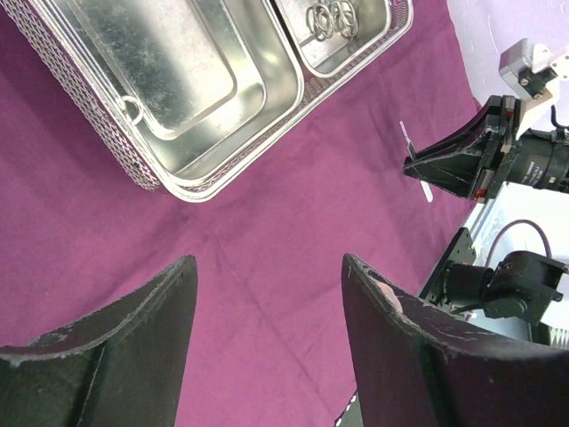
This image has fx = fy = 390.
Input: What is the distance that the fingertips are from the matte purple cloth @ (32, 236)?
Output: 185mm
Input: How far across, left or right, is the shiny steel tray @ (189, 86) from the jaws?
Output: 64mm left
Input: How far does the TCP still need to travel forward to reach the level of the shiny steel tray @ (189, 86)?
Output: 199mm
